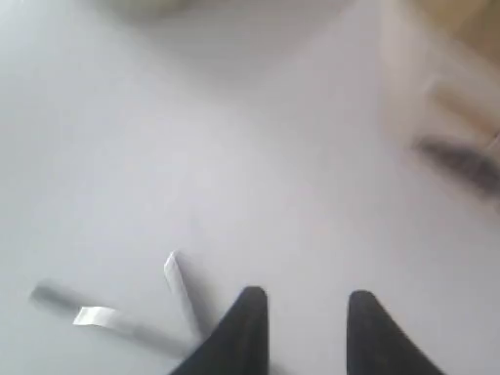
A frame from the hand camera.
**quick check: the crossed cutlery at column 128, row 317 left or right of the tool tip**
left

